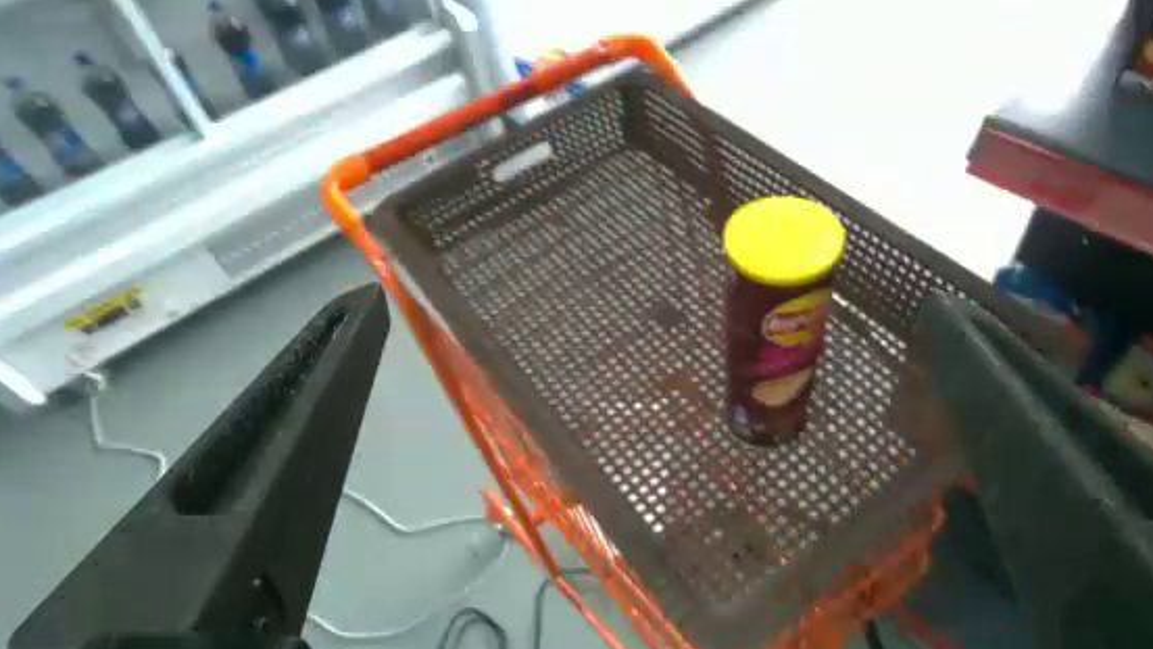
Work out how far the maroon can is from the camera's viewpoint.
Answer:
41.9 cm
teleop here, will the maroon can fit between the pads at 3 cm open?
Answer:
no
